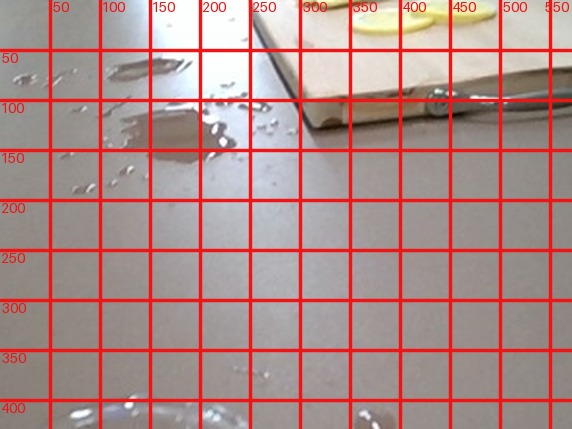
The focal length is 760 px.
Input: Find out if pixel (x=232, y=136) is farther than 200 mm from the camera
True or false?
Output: True.
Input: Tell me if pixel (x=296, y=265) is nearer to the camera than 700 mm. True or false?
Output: True.
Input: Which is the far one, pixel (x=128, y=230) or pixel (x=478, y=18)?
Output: pixel (x=478, y=18)
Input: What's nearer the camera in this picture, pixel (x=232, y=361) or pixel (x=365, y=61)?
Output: pixel (x=232, y=361)
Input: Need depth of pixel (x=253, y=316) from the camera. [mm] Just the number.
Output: 251
